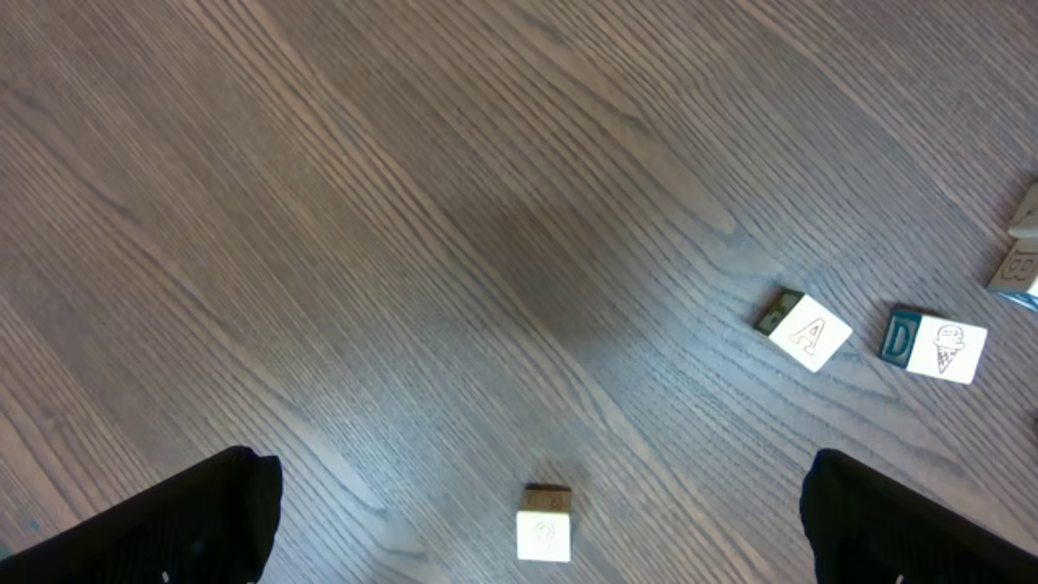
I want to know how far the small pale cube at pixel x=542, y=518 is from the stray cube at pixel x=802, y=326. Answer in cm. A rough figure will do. Roughly 18 cm in a straight line.
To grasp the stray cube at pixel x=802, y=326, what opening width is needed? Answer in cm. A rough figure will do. Looks like 4 cm.
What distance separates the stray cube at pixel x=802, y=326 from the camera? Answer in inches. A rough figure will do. I'd say 11 in.
